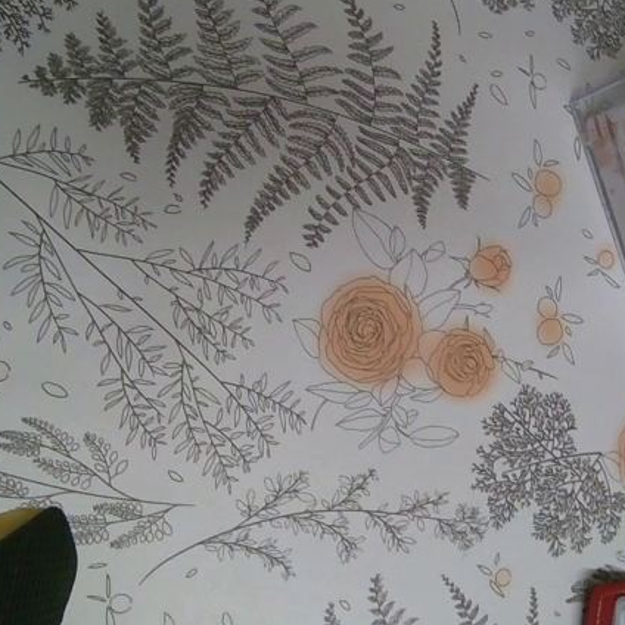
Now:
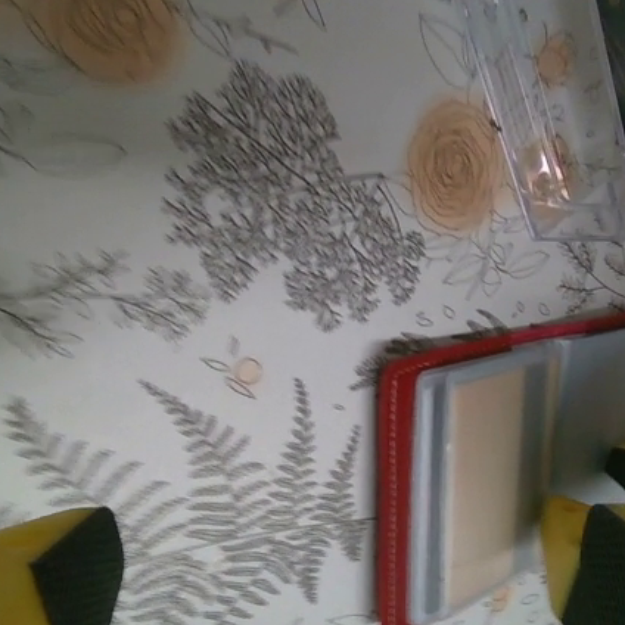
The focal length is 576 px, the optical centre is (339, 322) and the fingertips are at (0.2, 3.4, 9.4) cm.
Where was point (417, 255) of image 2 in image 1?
[620, 509]
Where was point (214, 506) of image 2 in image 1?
out of view
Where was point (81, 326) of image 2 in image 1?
[417, 534]
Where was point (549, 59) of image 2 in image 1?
out of view
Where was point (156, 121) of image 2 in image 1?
[477, 418]
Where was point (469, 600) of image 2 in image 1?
out of view
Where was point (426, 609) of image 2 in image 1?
out of view
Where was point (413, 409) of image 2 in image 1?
out of view
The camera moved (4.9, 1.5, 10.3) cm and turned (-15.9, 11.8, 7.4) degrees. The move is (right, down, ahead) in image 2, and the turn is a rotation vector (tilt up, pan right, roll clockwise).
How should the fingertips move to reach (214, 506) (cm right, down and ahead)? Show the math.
Match in image 1: out of view, so can't triangulate
Estimated depth: about 16.1 cm
Right of the camera = (x - centre x) * depth / focal length = (214 - 339) * 16.1 / 576 = -3.5 cm
Down from the camera = (y - centre y) * depth / focal length = (506 - 322) * 16.1 / 576 = 5.1 cm
From the fingertips = (right, down, depth) - fingertips = (-3.5, 5.1, 16.1) - (0.2, 3.4, 9.4) = (-3.7, 1.7, 6.7) cm
Would the fingertips close on that exact spot? no
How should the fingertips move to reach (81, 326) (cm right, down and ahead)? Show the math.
Match in image 1: (417, 534)
Lens distortion: small
Without the rotation = (417, 534) rotated by (15.9, -11.8, -7.4) degrees = (311, 361)
Disparity in x = 311 - 81 = 230 px
Pixels from centre = 311 - 339 = -28 px
Depth = (focal length * move right - pixels from centre * move ahead) / disparity = (576 * 4.9 - (-28) * 10.3) / 230 = (2822.4 - (-288.4)) / 230 = 3110.8 / 230 = 13.5 cm
Right of the camera = (x - centre x) * depth / focal length = (81 - 339) * 13.5 / 576 = -6.0 cm
Down from the camera = (y - centre y) * depth / focal length = (326 - 322) * 13.5 / 576 = 0.1 cm
From the fingertips = (right, down, depth) - fingertips = (-6.0, 0.1, 13.5) - (0.2, 3.4, 9.4) = (-6.2, -3.3, 4.1) cm
Would the fingertips close on that exact spot? no
